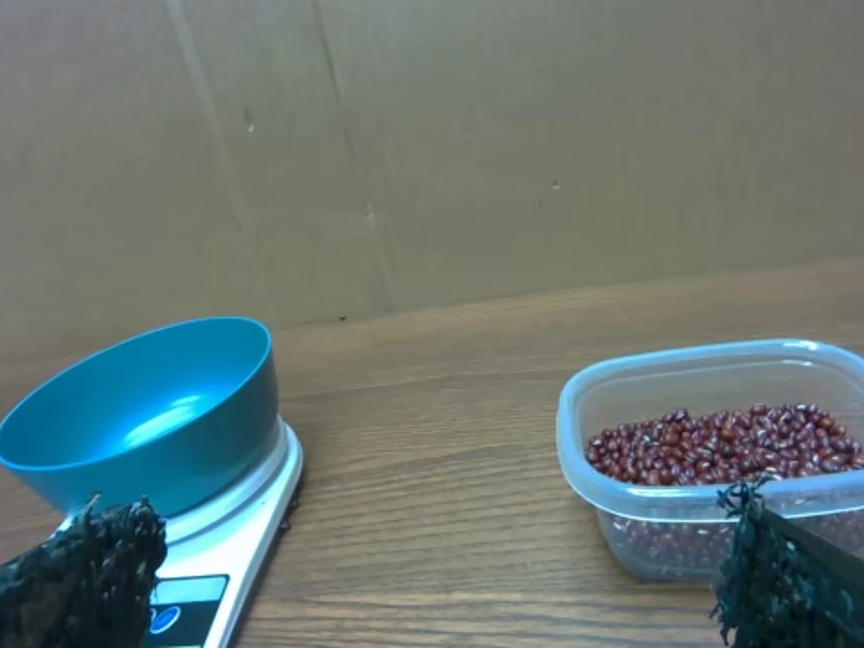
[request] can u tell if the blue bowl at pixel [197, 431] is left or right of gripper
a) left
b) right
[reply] a
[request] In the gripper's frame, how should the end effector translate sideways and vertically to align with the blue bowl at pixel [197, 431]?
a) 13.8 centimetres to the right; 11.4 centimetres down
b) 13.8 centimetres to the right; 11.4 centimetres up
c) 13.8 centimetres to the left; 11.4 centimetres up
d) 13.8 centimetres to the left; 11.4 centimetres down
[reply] d
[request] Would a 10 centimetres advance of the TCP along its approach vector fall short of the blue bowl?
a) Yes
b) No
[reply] a
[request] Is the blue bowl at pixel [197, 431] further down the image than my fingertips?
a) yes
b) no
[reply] b
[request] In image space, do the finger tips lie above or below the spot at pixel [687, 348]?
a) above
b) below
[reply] b
